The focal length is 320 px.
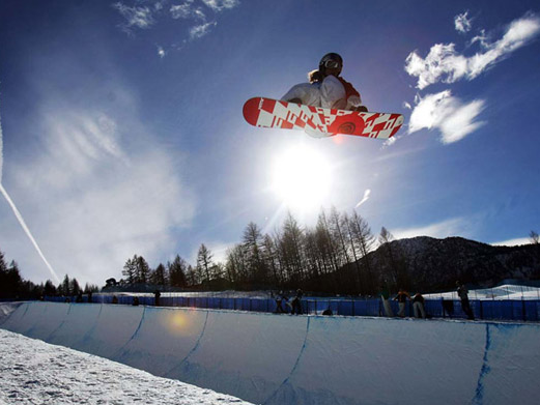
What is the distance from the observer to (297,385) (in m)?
6.86

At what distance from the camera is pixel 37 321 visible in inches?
776

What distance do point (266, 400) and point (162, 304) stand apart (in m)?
18.2

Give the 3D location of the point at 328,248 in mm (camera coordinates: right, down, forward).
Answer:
(8565, 6752, 48511)

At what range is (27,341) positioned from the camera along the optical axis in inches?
281

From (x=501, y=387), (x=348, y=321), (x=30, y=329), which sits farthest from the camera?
(x=30, y=329)

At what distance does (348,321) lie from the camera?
23.8 feet

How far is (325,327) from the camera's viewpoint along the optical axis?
295 inches

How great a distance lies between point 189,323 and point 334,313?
7675 millimetres

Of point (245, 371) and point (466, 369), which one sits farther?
point (245, 371)

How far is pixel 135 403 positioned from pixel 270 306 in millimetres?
15194

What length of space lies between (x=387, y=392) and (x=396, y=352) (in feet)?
2.38

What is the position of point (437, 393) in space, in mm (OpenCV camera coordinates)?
(2795, 3180, 5513)

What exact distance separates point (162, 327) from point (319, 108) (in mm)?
9137

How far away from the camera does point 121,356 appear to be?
11.2 metres

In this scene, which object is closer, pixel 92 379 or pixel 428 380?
pixel 92 379

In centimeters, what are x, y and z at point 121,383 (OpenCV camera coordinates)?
(-186, 227, 401)

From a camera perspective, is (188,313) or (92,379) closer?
(92,379)

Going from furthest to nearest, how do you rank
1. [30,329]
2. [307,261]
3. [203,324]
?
1. [307,261]
2. [30,329]
3. [203,324]

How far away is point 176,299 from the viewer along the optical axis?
76.5 feet

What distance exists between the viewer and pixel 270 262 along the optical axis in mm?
51370

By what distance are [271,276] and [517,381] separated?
47148 millimetres

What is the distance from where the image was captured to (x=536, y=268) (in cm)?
7253
